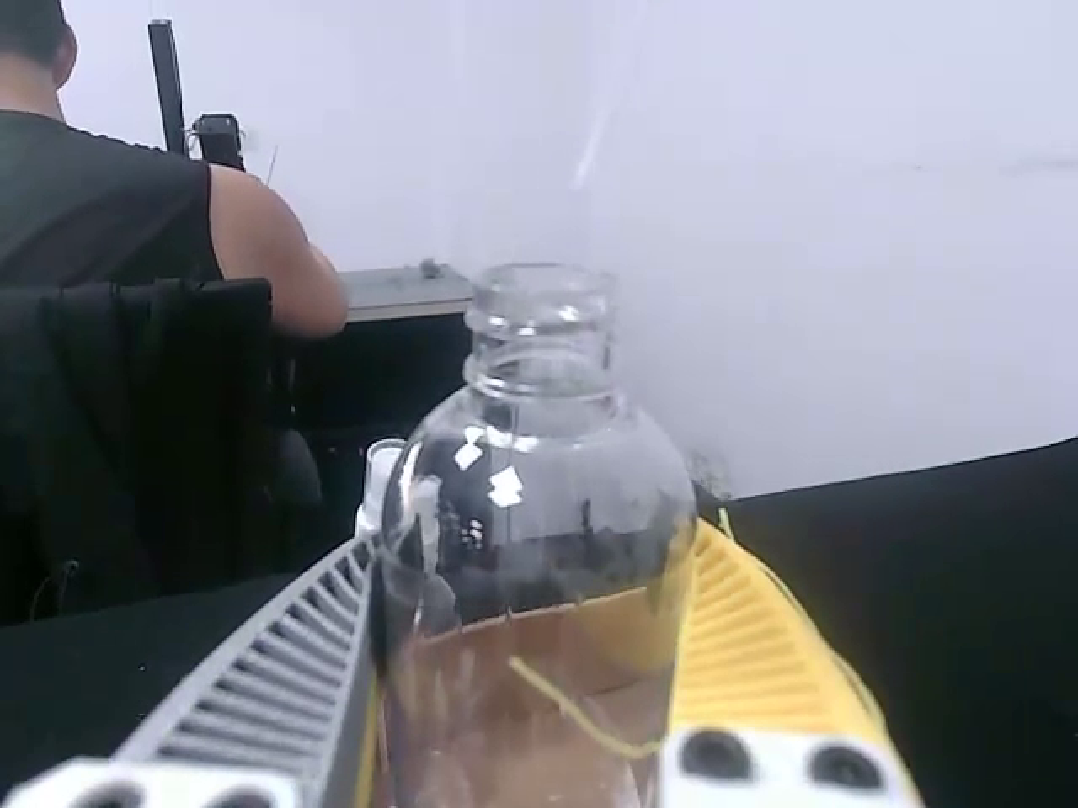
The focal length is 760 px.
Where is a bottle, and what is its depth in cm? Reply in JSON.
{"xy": [541, 512], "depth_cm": 9.9}
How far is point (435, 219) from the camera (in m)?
1.929
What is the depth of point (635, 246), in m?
1.511
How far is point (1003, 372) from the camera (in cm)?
79.0
